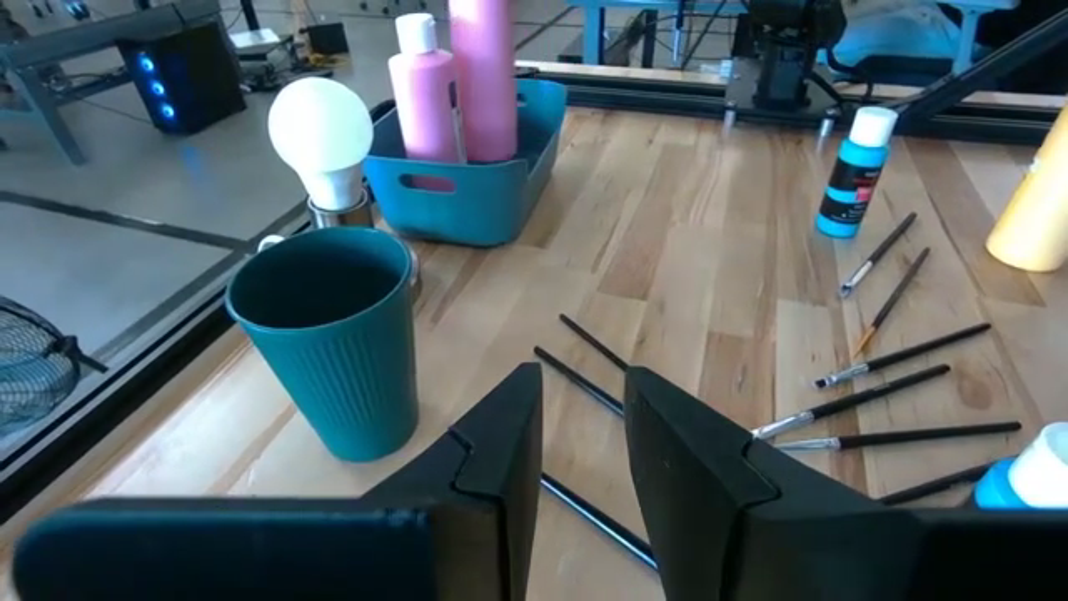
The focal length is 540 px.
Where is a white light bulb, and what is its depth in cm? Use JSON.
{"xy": [321, 127], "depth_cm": 30.6}
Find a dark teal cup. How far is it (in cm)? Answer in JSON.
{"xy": [317, 292], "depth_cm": 28.3}
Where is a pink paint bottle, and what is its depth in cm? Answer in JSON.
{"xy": [488, 109], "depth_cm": 41.0}
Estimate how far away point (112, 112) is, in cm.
335.6
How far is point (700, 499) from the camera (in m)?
0.069
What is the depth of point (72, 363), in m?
1.204
